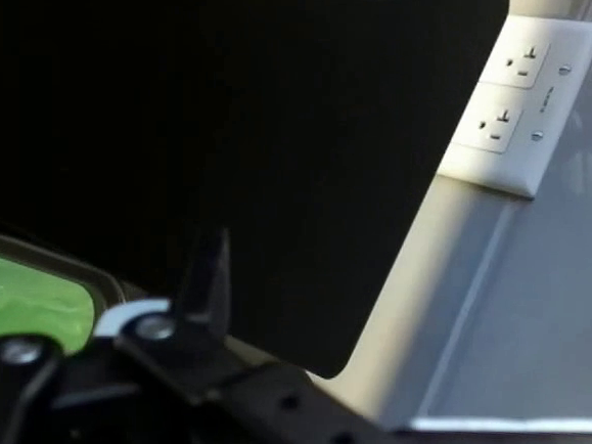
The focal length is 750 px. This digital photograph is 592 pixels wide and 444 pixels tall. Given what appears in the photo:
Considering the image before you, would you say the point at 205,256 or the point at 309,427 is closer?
the point at 309,427

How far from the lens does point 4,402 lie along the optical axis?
0.099 m

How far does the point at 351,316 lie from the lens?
326 mm

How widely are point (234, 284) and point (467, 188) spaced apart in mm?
254

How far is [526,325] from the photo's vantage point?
42.8 centimetres

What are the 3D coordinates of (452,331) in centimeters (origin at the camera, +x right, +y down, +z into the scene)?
(9.2, 6.5, 44.9)

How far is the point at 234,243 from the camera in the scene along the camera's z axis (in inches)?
10.25

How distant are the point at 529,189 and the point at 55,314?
280 mm

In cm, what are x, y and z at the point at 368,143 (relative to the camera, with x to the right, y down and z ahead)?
(2.9, -3.2, 30.3)

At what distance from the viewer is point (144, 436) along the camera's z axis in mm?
118

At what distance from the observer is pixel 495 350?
432 mm

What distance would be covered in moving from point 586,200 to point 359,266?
18.5 cm

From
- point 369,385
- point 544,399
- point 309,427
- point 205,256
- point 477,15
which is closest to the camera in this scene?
point 309,427

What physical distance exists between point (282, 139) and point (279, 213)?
0.090ft

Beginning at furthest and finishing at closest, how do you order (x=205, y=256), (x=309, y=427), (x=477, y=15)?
1. (x=477, y=15)
2. (x=205, y=256)
3. (x=309, y=427)

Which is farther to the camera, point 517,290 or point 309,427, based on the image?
point 517,290

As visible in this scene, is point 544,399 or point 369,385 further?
point 369,385

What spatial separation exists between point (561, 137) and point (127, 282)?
319 millimetres

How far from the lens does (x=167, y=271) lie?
24.0cm

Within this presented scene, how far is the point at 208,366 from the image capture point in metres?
0.106

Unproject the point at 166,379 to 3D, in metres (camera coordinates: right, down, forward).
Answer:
(-0.018, 0.022, 0.105)

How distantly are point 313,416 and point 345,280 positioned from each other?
22.5cm

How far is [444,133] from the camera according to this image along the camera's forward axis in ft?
1.124
